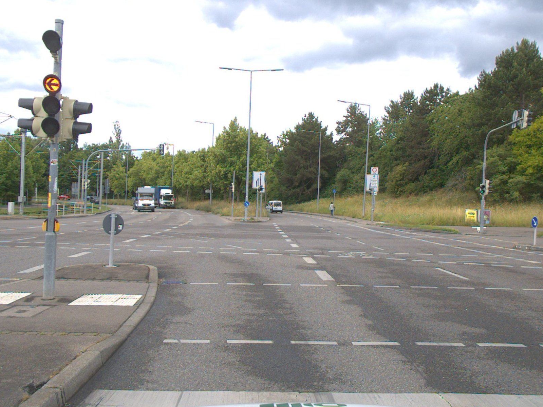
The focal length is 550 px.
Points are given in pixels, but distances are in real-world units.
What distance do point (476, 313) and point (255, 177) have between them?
45.9 meters

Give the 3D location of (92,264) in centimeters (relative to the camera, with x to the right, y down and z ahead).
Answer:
(-376, 122, 1155)

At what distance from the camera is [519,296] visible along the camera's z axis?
9.17 m

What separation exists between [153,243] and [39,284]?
9973mm

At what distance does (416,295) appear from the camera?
29.9ft

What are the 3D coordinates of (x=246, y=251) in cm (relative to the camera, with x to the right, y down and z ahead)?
(-75, 140, 1688)

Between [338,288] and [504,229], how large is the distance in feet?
95.0

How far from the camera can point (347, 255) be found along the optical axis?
16.2 m

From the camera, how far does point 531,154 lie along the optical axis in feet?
160

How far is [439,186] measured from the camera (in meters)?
68.5

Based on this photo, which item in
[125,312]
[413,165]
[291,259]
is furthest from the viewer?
[413,165]

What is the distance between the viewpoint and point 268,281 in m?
10.5

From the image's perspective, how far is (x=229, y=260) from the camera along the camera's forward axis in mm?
14000

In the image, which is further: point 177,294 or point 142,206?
point 142,206

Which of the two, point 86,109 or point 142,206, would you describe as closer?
point 86,109

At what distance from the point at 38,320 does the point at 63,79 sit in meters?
3.38

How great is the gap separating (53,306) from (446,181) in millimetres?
64452

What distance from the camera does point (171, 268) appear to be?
12.1 meters

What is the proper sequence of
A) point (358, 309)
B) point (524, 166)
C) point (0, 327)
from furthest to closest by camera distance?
point (524, 166) → point (358, 309) → point (0, 327)

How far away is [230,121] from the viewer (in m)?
62.7

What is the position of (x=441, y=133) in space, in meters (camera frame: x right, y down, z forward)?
(20.88, -8.24, 67.37)

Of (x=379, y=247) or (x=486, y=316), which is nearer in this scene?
(x=486, y=316)

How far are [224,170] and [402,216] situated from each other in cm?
2186
